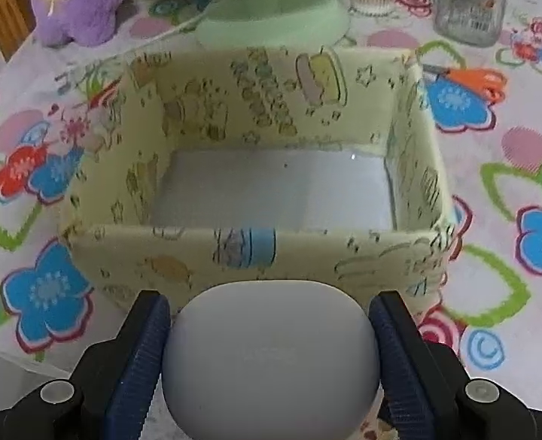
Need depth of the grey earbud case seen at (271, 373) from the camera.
10.4cm
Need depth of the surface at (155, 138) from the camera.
32.2cm
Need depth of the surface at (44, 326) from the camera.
29.0cm
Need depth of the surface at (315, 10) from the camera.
46.5cm
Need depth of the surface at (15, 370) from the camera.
10.9cm
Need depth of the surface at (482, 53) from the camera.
43.4cm
